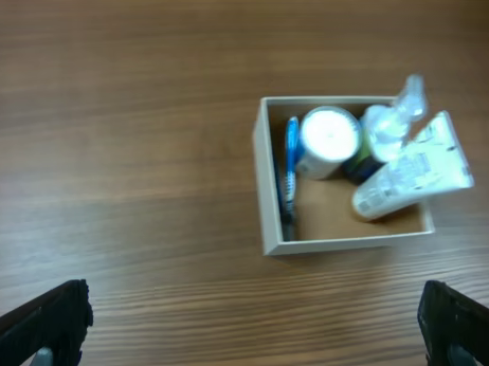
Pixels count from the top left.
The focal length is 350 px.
[request] Is the white tube inside 20 cm of the manipulator's finger tips? Return a boolean.
[reply] False
